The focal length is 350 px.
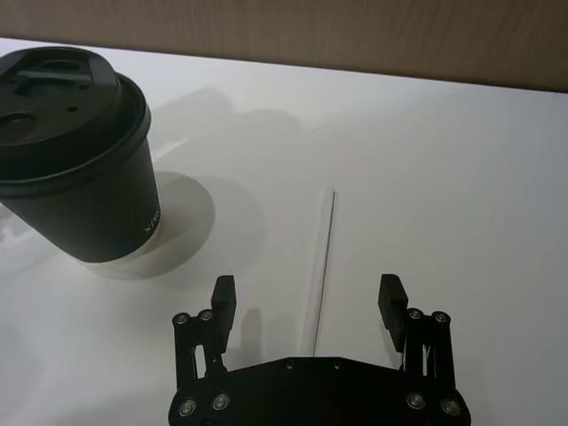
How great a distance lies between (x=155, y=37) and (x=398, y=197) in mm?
309

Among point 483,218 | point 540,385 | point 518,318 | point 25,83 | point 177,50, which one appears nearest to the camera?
point 25,83

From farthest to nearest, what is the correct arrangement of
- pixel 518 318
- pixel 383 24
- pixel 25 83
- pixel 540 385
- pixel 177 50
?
pixel 177 50, pixel 383 24, pixel 518 318, pixel 540 385, pixel 25 83

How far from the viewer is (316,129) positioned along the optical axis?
0.316m

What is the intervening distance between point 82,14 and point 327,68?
0.879ft

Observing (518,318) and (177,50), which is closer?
(518,318)

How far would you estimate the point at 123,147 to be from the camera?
0.513 ft

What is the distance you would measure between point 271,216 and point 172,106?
0.159 meters

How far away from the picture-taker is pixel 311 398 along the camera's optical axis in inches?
4.10

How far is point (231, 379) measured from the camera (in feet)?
0.364

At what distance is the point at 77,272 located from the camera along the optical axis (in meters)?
0.218

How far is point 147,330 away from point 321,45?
31.5cm

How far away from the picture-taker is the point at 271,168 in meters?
0.282

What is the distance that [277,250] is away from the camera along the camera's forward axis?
23.5cm

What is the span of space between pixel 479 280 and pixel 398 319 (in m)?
0.112

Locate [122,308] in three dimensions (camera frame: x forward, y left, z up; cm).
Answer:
(20.4, 9.6, -5.6)

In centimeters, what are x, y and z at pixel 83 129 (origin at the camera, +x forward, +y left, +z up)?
(14.5, 8.5, 3.5)

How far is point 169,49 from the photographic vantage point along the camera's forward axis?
38.6cm

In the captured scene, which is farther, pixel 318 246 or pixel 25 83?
pixel 318 246

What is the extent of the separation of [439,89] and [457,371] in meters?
0.288

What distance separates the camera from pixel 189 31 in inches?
14.46

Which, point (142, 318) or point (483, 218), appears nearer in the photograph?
point (142, 318)

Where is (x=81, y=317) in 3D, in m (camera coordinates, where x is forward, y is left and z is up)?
(0.200, 0.118, -0.060)
